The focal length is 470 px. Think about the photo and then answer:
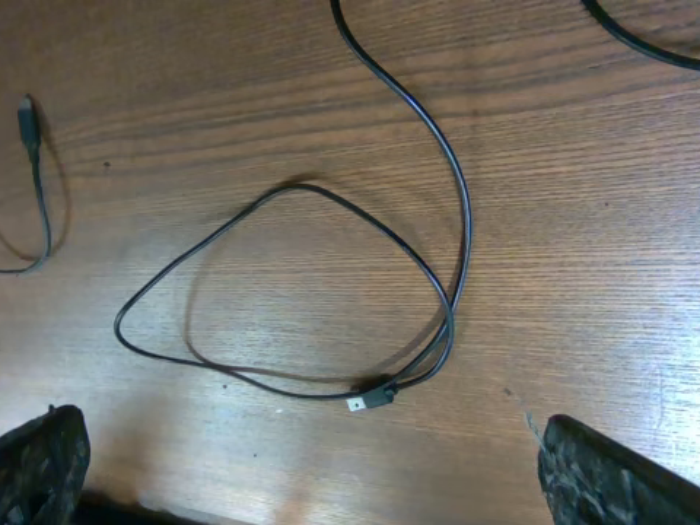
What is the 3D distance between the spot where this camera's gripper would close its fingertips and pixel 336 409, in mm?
224

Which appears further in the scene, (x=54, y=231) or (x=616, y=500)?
(x=54, y=231)

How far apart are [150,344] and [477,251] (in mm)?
250

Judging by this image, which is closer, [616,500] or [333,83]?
[616,500]

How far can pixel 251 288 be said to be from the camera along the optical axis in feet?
0.968

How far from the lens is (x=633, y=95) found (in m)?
0.193

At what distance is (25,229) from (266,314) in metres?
0.213

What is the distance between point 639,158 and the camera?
0.200 meters

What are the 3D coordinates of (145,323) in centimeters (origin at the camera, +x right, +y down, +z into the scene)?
(-15.3, 4.5, 34.2)

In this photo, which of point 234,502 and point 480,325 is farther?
point 234,502

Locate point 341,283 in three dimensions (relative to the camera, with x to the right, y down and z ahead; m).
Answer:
(-0.005, 0.012, 0.272)

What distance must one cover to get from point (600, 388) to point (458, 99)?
0.520ft

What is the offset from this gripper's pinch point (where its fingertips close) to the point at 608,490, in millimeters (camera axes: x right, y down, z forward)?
(47, 1, -18)

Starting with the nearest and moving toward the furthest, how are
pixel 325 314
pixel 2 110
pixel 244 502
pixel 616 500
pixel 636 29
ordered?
pixel 616 500
pixel 636 29
pixel 325 314
pixel 2 110
pixel 244 502

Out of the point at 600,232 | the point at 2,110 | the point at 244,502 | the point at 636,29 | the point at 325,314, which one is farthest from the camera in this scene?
the point at 244,502

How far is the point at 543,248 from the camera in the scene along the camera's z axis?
0.744 ft

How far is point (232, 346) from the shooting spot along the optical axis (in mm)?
320

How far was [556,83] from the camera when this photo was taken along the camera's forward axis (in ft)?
0.655

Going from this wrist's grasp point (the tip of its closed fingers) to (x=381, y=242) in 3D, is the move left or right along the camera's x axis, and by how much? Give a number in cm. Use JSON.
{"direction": "right", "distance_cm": 2.3}

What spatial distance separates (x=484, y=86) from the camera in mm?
209

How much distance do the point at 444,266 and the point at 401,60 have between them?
0.101 m

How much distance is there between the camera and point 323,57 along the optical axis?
226mm

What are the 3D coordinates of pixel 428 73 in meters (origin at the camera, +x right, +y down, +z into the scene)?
(0.034, -0.085, 0.214)

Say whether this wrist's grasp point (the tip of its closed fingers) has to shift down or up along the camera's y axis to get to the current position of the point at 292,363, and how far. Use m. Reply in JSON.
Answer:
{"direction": "down", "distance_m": 0.032}

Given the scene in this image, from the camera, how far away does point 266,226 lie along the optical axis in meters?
0.274

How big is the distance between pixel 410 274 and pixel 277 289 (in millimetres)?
84

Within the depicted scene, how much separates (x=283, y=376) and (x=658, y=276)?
217 millimetres
